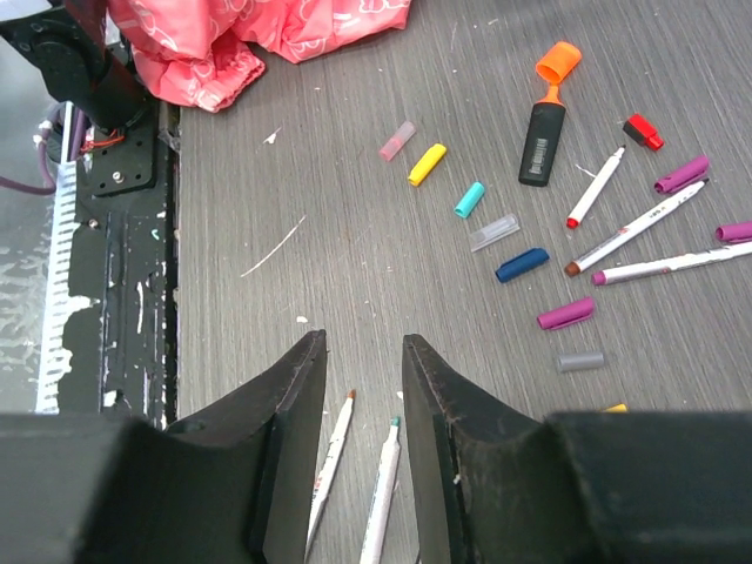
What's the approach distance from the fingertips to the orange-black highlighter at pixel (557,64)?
32.9 cm.
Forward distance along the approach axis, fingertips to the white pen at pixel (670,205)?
19.5 cm.
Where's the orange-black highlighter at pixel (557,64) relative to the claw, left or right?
Right.
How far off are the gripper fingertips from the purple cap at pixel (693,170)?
34.9 cm.
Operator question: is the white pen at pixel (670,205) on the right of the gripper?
Yes.
